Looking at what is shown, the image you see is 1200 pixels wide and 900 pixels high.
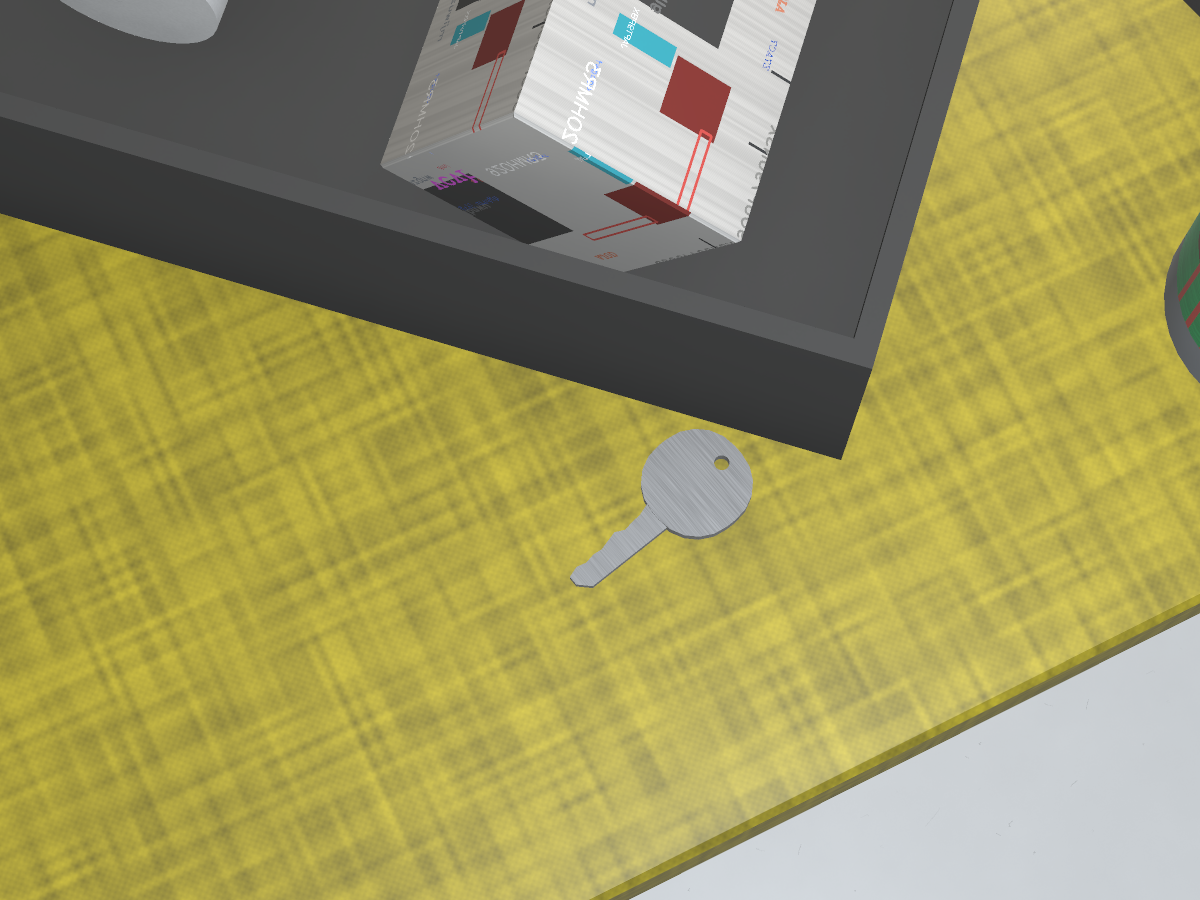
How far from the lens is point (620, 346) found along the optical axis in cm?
58.6

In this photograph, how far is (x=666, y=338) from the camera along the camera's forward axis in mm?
570

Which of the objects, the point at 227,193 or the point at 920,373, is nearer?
the point at 227,193

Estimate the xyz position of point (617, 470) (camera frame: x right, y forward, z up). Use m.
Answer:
(0.005, 0.618, -0.005)

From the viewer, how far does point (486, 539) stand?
0.61 metres

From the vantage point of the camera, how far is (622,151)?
1.828ft

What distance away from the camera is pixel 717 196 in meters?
0.57

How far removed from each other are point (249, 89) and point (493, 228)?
78 millimetres

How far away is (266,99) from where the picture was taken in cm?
64.5

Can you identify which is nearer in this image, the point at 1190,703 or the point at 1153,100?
the point at 1153,100

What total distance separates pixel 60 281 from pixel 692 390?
0.17 meters

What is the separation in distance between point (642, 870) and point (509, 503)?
0.10 metres

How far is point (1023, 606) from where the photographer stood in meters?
0.61

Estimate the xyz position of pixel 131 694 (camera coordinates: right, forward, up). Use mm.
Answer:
(-119, 601, -62)

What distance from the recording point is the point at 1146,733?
129.8 cm

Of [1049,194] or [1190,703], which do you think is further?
[1190,703]
